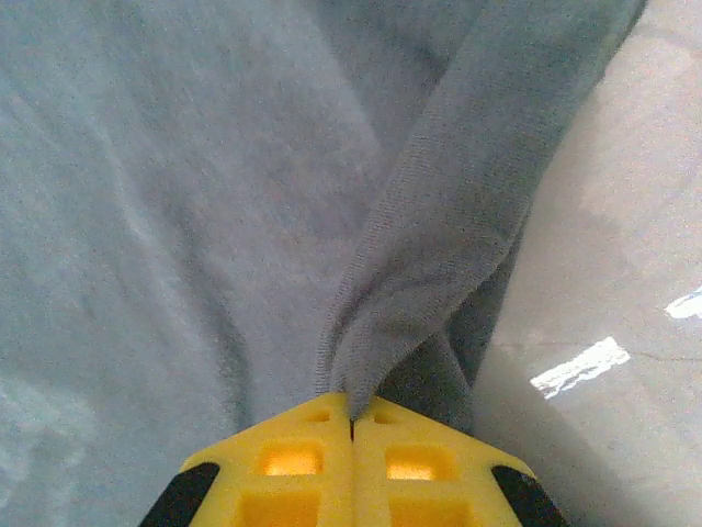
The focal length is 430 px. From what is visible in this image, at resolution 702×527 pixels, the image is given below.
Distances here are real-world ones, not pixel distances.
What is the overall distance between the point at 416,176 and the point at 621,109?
0.049 metres

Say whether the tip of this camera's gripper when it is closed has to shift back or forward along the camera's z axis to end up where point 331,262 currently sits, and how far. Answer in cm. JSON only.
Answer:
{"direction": "forward", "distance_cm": 4.1}

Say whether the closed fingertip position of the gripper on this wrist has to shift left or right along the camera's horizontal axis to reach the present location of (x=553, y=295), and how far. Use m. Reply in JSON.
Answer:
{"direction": "right", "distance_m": 0.053}

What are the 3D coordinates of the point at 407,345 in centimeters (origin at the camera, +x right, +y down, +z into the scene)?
(1.3, 1.9, 9.9)

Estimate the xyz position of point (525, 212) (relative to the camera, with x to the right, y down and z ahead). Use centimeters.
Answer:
(4.4, -1.3, 10.8)

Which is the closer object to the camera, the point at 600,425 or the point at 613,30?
the point at 613,30

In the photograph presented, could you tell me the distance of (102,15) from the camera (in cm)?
14.1

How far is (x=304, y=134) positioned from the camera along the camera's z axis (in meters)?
0.127

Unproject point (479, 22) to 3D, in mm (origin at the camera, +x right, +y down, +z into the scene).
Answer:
(31, -57, 101)

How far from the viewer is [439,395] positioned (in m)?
0.119

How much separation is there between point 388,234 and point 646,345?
0.073 meters

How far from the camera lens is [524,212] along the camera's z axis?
10.7cm

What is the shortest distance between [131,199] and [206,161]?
0.038 metres

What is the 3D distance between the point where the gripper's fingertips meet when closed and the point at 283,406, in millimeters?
71

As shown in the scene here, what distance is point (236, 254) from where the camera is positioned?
0.147m

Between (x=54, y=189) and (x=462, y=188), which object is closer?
(x=462, y=188)

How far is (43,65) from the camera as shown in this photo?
0.509 feet

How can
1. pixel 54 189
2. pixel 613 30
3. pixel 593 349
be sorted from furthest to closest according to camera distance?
1. pixel 54 189
2. pixel 593 349
3. pixel 613 30

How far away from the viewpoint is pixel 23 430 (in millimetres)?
219

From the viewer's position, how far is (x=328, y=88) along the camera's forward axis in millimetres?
121

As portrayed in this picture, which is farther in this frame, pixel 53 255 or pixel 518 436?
pixel 53 255

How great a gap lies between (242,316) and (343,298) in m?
0.057

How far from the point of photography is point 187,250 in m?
0.154

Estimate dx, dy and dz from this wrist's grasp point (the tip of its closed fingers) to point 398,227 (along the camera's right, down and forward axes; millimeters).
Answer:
(11, -42, 12)

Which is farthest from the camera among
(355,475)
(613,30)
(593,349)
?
(593,349)

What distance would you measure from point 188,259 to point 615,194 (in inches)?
5.27

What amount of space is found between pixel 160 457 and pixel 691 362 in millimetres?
197
